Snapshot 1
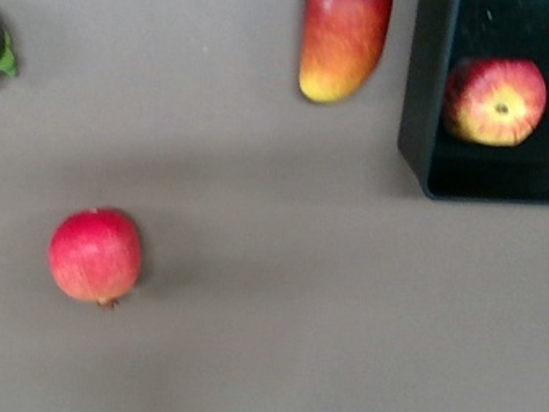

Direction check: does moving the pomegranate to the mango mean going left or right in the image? right
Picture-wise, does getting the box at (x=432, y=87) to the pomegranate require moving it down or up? down
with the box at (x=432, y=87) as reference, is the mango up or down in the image up
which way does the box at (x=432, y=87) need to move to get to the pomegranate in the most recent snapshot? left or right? left
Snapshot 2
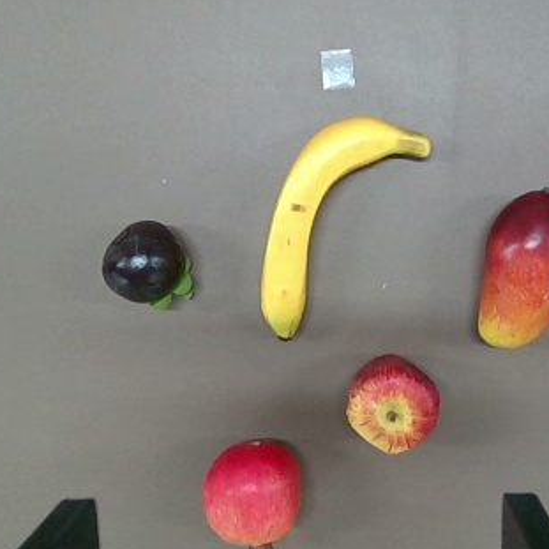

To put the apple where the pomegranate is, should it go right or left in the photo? left
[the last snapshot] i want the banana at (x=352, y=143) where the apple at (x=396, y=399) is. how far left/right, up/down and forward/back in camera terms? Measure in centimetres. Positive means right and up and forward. +3.2, -18.5, -0.6
